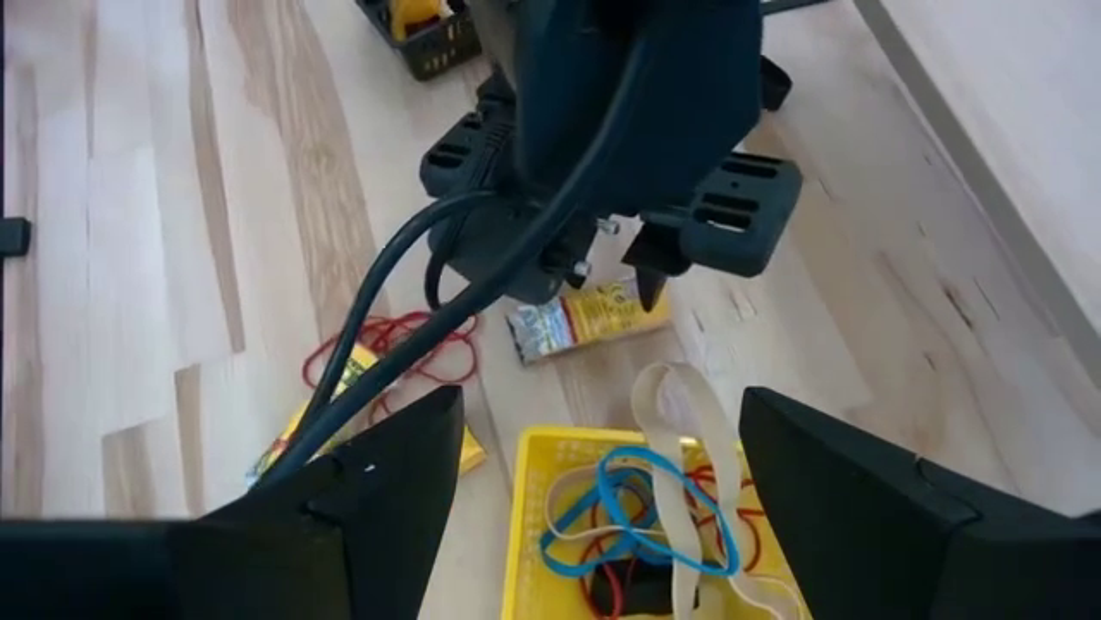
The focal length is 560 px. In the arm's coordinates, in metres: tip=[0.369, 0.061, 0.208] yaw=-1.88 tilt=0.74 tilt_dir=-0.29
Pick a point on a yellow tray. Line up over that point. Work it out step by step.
Yellow tray: at (559, 448)
Where the gripper would land: (574, 489)
Gap right in the image ~ -0.009 m
Gap up in the image ~ 0.017 m
Image right, in the arm's axes = (cos(yaw), sin(yaw)) = (cos(-1.88), sin(-1.88)) = (-0.304, -0.953)
Image up, in the arm's axes = (-sin(yaw), cos(yaw)) = (0.953, -0.304)
Move = gap right * image right + gap up * image up = -0.009 * (-0.304, -0.953) + 0.017 * (0.953, -0.304) = (0.019, 0.003) m
New position = tip + move = (0.369, 0.061) + (0.019, 0.003) = (0.388, 0.064) m
Length of the move = sqrt(0.019**2 + 0.003**2) = 0.019 m
Lined up before moving (within 0.02 m)? 0.019 < 0.02, so yes
